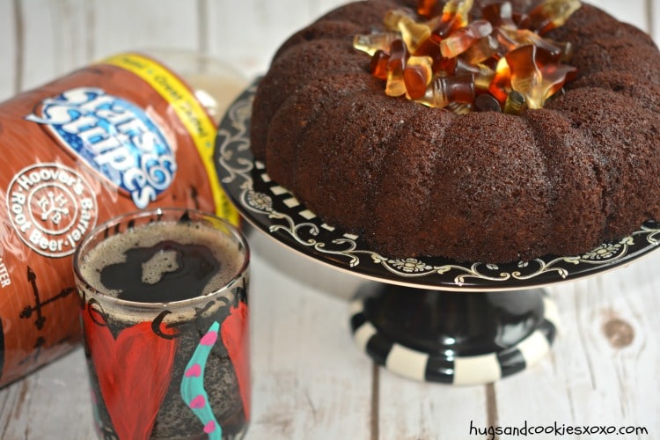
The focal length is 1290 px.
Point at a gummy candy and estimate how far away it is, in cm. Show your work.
Pixel: (526, 75)
Edges: (519, 47), (536, 107)
Size in the image = √((536 - 519)² + (107 - 47)²) = 62 px
True size ≈ 3.5 cm
Distance = focal length × true size / size in the image = 1290 × 3.5 / 62 = 72.8 cm
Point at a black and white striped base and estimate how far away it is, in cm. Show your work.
Pixel: (451, 359)
Edges: (363, 350), (549, 348)
Size in the image = √((549 - 363)² + (350 - 348)²) = 186 px
True size ≈ 11.6 cm
Distance = focal length × true size / size in the image = 1290 × 11.6 / 186 = 80.5 cm
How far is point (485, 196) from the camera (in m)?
0.69
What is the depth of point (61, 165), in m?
0.77
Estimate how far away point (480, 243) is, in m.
0.70
